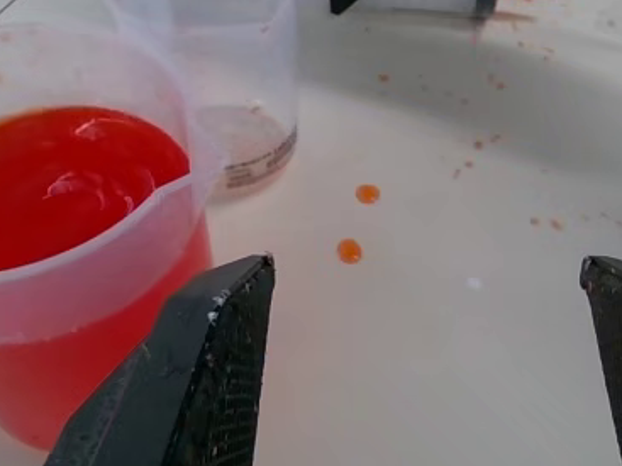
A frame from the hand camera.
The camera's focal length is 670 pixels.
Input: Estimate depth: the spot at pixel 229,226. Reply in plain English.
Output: Along the camera's viewing axis, the spot at pixel 229,226 is 0.284 metres out.
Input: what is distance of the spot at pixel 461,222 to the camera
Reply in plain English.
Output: From the lens, the spot at pixel 461,222 is about 0.284 metres away.
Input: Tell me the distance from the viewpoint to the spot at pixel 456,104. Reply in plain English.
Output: The depth of the spot at pixel 456,104 is 0.332 metres.
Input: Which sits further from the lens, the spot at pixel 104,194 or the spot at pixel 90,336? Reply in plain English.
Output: For the spot at pixel 90,336 versus the spot at pixel 104,194, the deeper object is the spot at pixel 104,194.
